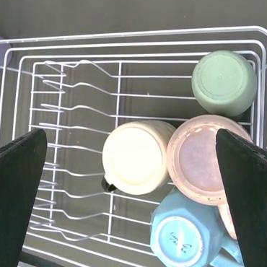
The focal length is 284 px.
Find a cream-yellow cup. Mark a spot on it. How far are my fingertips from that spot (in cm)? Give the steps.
Where the fingertips would meet: at (130, 134), depth ≈ 14.9 cm
Cream-yellow cup: at (135, 157), depth ≈ 32.0 cm
Forward = object depth - fingertip depth = 32.0 - 14.9 = 17.1 cm
Right of the fingertips ≈ 0.1 cm
Down from the fingertips ≈ 4.9 cm
Total distance = √(forward² + right² + down²) = √(17.1² + 0.1² + 4.9²) = 17.8 cm
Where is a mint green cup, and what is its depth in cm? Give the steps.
Location: (224, 81)
Edges: (191, 83), (257, 83)
Size in the image = 257 - 191 = 66 px
Physical size ≈ 6.6 cm
Depth = focal length · physical size / size in the image = 284 · 6.6 / 66 = 28.4 cm
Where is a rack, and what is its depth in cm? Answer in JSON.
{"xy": [122, 37], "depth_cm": 46.0}
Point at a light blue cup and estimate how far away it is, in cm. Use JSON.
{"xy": [184, 238], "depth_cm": 26.8}
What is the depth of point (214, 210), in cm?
28.4
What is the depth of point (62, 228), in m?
0.479
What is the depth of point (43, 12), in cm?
53.0
